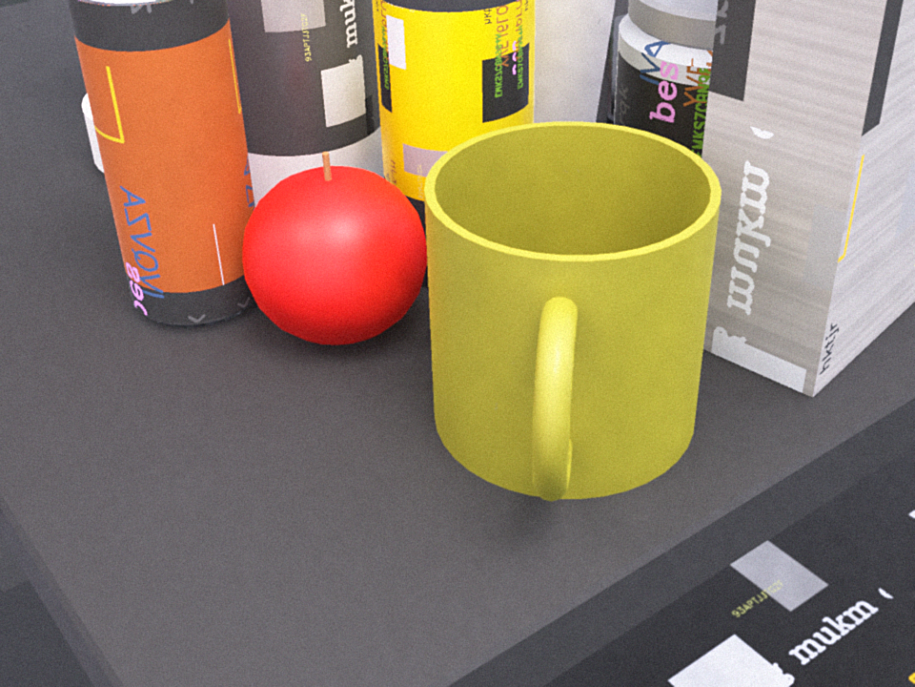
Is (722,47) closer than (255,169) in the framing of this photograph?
Yes

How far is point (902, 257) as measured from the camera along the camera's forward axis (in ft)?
1.42

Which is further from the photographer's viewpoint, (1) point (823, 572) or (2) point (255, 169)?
(1) point (823, 572)

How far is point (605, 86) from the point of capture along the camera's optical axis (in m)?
0.64

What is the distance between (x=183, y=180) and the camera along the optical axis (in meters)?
0.42

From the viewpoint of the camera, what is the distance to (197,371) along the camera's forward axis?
1.444ft

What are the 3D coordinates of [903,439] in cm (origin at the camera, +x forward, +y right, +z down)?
(43.1, 16.1, 3.5)

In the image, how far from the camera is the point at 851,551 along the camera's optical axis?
129.1 cm

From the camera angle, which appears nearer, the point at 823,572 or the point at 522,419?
the point at 522,419

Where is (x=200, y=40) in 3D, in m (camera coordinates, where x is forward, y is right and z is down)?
(0.402, -0.087, -0.102)

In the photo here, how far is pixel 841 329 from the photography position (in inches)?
16.25

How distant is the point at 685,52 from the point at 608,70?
0.621 feet

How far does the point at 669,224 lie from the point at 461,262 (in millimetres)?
89

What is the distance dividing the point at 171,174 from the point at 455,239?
0.13 metres

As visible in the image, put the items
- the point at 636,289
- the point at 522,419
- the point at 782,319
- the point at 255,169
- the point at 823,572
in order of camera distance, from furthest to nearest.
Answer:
the point at 823,572
the point at 255,169
the point at 782,319
the point at 522,419
the point at 636,289

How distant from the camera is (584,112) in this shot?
0.55m

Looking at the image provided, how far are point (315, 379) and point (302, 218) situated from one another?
60mm

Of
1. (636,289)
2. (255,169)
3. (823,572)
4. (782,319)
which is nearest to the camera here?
(636,289)

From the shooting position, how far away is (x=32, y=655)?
1.20 metres

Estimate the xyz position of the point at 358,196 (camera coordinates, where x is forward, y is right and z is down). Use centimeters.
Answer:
(42.0, -3.5, -5.2)

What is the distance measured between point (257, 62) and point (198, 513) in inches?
7.44

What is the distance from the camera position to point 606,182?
0.41 m

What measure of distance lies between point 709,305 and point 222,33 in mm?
196
